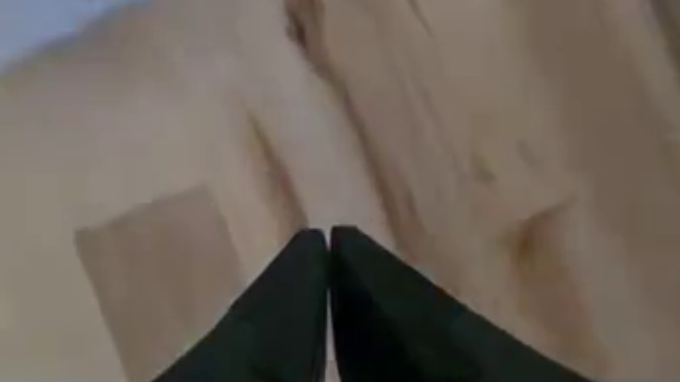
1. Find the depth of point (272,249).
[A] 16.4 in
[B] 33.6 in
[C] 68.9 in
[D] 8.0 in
D
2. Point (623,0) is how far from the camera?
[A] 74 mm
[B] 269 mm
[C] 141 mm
B
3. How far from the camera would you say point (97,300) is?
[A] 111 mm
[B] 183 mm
B
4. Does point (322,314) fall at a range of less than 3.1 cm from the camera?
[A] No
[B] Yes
A
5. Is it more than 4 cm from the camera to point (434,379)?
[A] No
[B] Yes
B
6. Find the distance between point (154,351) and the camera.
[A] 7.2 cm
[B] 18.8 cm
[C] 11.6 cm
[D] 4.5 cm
B
